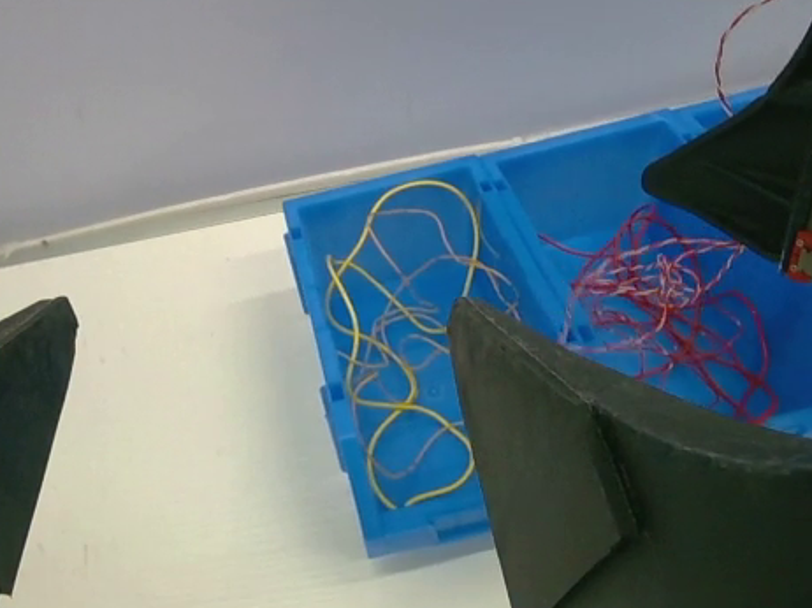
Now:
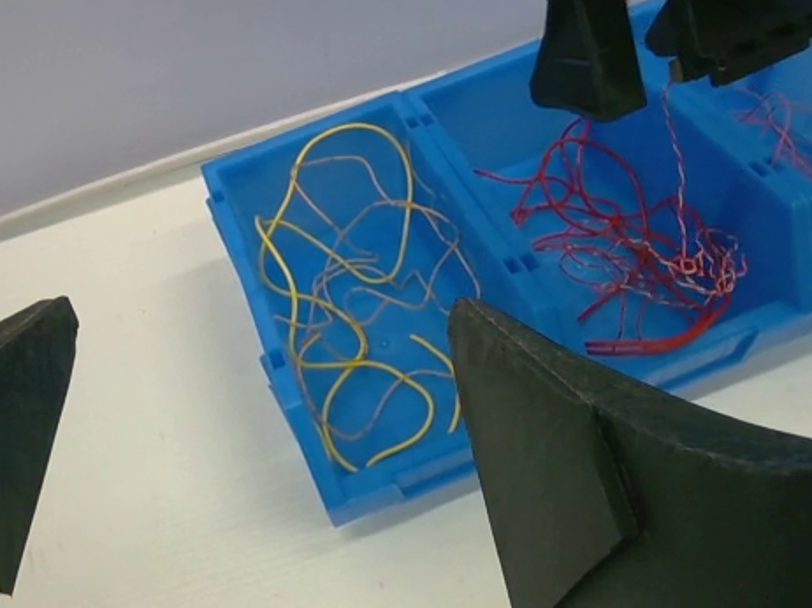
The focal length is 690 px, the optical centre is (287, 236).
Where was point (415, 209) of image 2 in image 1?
[479, 268]
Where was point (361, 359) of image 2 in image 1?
[410, 403]
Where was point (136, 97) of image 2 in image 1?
[225, 132]
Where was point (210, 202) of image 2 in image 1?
[287, 238]
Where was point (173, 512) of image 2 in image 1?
[218, 523]
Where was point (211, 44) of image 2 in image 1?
[302, 91]
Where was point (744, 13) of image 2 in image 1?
moved
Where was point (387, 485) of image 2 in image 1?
[424, 526]
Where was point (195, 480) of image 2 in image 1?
[243, 497]
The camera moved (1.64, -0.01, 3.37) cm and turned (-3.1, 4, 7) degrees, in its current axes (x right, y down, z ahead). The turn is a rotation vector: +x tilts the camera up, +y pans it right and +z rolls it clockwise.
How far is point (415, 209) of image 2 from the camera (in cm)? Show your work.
In image 1: (479, 268)
Lens distortion: small
With the camera's turn undone = (479, 268) rotated by (3.1, -4, -7) degrees = (428, 210)
Shift in x = 428 - 415 = 13 px
Pixels from centre = 428 - 287 = 141 px
Depth = (focal length · move right - pixels from centre · move ahead) / shift = (690 · 1.64 - 141 · 3.37) / 13 = (1131.6 - 475.17) / 13 = 656.43 / 13 = 50.5 cm
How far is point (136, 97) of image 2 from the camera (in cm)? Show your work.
In image 1: (225, 132)
Lens distortion: small
With the camera's turn undone = (225, 132) rotated by (3.1, -4, -7) degrees = (161, 104)
Shift in x = 161 - 136 = 25 px
Pixels from centre = 161 - 287 = -126 px
Depth = (focal length · move right - pixels from centre · move ahead) / shift = (690 · 1.64 - (-126) · 3.37) / 25 = (1131.6 - (-424.62)) / 25 = 1556.22 / 25 = 62.2 cm
